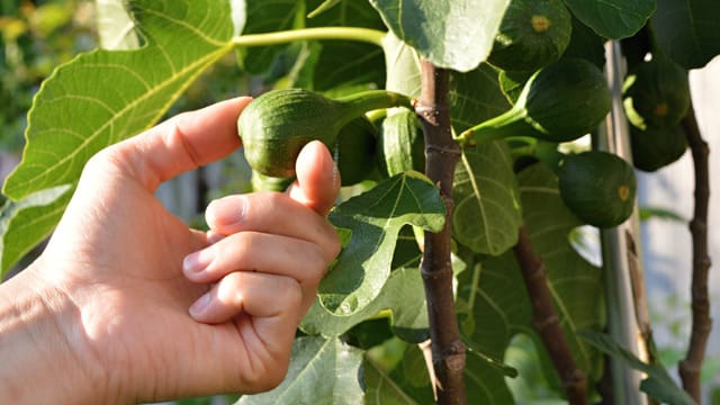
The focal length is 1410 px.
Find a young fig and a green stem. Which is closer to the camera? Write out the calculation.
Young fig: pixel (300, 123), depth ≈ 59.8 cm
Green stem: pixel (311, 35), depth ≈ 71.6 cm
Comparison: 59.8 < 71.6
Answer: young fig
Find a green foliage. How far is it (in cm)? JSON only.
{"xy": [376, 237], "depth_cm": 57.7}
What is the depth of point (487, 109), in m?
0.68
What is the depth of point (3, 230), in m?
0.77
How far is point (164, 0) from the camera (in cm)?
73.1
